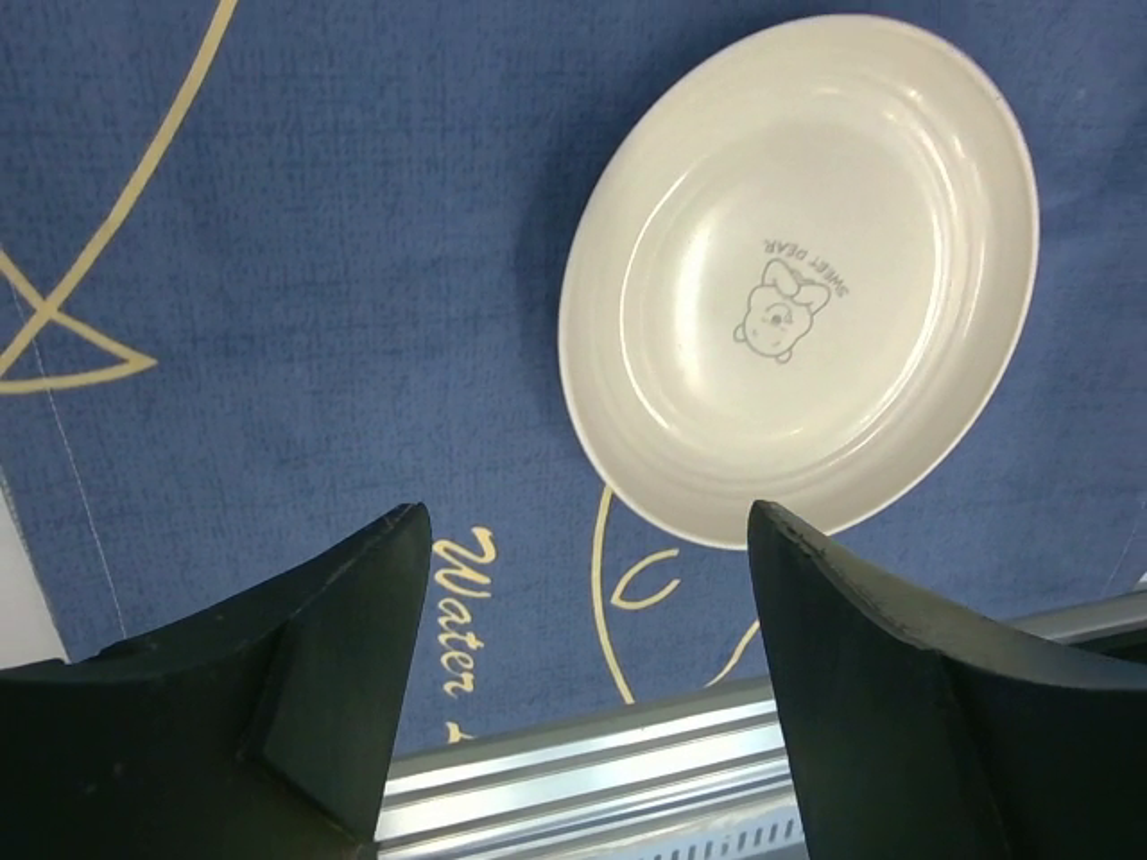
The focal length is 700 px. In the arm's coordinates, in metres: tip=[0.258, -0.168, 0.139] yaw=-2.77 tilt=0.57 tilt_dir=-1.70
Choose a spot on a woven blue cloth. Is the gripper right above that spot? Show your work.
Woven blue cloth: pixel (296, 339)
Where the gripper would land: (493, 365)
Offset right in the image ≈ -0.066 m
Offset up in the image ≈ 0.015 m
Image right, in the arm's axes = (cos(yaw), sin(yaw)) = (cos(-2.77), sin(-2.77)) = (-0.932, -0.363)
Image up, in the arm's axes = (-sin(yaw), cos(yaw)) = (0.363, -0.932)
Move = offset right × image right + offset up × image up = -0.066 × (-0.932, -0.363) + 0.015 × (0.363, -0.932) = (0.067, 0.010) m
New position = tip + move = (0.258, -0.168) + (0.067, 0.010) = (0.325, -0.158) m
Distance to move = √(0.067² + 0.010²) = 0.068 m
Lined up (within 0.02 m)? 0.068 ≥ 0.02, so no
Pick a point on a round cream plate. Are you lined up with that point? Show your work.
Round cream plate: pixel (802, 267)
Where the gripper would land: (493, 365)
Offset right in the image ≈ 0.122 m
Offset up in the image ≈ 0.031 m
Image right, in the arm's axes = (cos(yaw), sin(yaw)) = (cos(-2.77), sin(-2.77)) = (-0.932, -0.363)
Image up, in the arm's axes = (-sin(yaw), cos(yaw)) = (0.363, -0.932)
Move = offset right × image right + offset up × image up = 0.122 × (-0.932, -0.363) + 0.031 × (0.363, -0.932) = (-0.102, -0.073) m
New position = tip + move = (0.258, -0.168) + (-0.102, -0.073) = (0.156, -0.241) m
Distance to move = √((-0.102)² + (-0.073)²) = 0.125 m
Lined up (within 0.02 m)? 0.125 ≥ 0.02, so no
